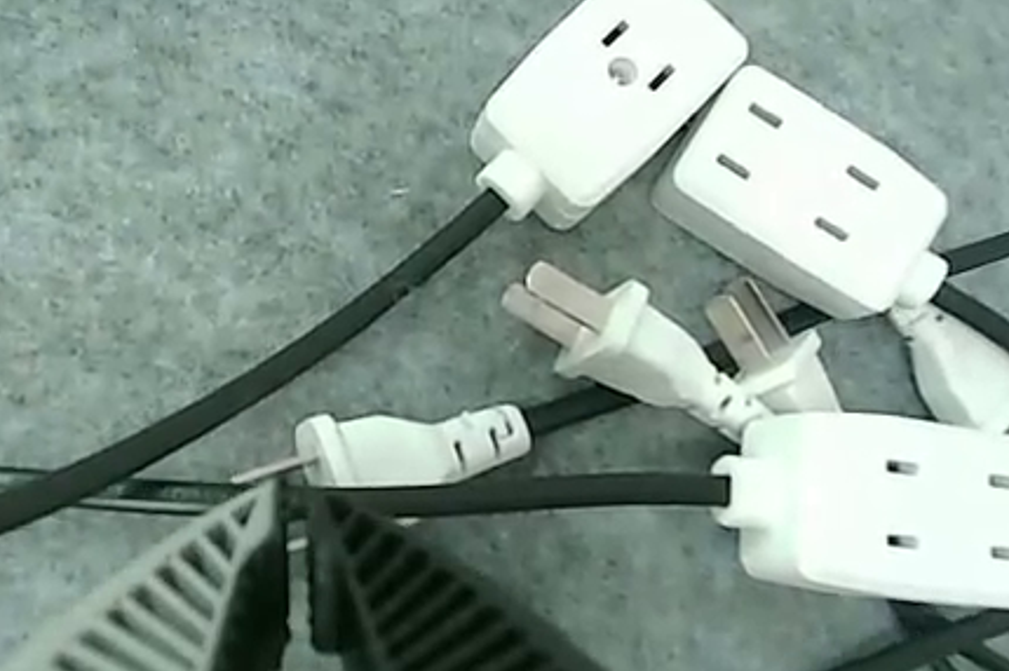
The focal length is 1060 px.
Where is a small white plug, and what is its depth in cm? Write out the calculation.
Position in the image: (395, 451)
Opposite edges: (300, 455), (532, 441)
Size in the image = sqrt((532 - 300)^2 + (455 - 441)^2) = 232 px
Actual size ≈ 4.1 cm
Depth = focal length * actual size / size in the image = 1060 * 4.1 / 232 = 18.7 cm
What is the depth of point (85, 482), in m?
0.151
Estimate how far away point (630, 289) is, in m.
0.182
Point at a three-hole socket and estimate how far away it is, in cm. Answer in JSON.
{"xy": [620, 73], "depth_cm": 20.2}
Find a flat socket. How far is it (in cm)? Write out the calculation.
Position in the image: (883, 507)
Opposite edges: (870, 597), (889, 415)
Size in the image = sqrt((889 - 870)^2 + (597 - 415)^2) = 183 px
Actual size ≈ 3.0 cm
Depth = focal length * actual size / size in the image = 1060 * 3.0 / 183 = 17.4 cm
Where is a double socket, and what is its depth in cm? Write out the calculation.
Position in the image: (801, 195)
Opposite edges: (696, 129), (937, 284)
Size in the image = sqrt((937 - 696)^2 + (284 - 129)^2) = 287 px
Actual size ≈ 5.7 cm
Depth = focal length * actual size / size in the image = 1060 * 5.7 / 287 = 21.1 cm
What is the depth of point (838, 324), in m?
0.224
